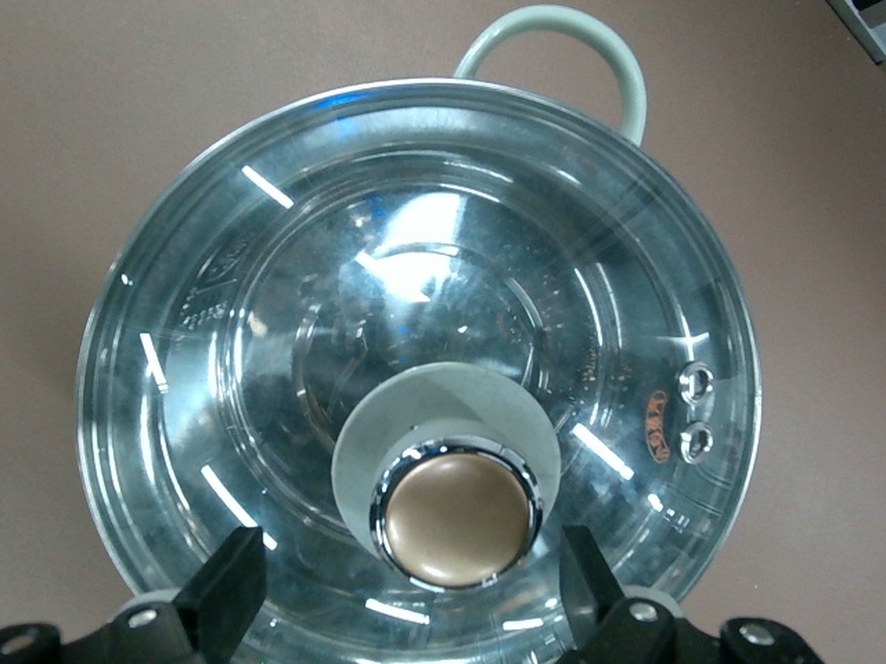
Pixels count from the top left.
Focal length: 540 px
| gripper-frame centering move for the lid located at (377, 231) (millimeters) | 18 left and 100 up |
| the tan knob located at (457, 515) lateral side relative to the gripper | right |
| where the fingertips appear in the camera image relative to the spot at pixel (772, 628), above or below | above |
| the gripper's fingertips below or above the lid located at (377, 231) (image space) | below |
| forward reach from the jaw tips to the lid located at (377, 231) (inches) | 2.5 |
